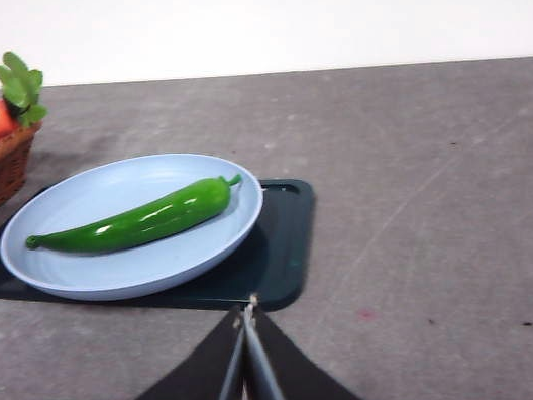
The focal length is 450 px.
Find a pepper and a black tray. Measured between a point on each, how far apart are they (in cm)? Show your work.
Pepper: pixel (140, 217), depth ≈ 34.5 cm
Black tray: pixel (283, 251), depth ≈ 33.9 cm
Difference across the image ≈ 11.0 cm
Depth difference = 34.5 − 33.9 = 0.6 cm
Straight-line distance = √(difference across the image² + depth difference²) = √(11.0² + 0.6²) = 11.0 cm
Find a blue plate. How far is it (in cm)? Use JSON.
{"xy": [86, 276], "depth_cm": 33.3}
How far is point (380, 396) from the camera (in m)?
0.236
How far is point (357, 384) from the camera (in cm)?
24.3
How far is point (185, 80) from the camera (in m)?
0.739
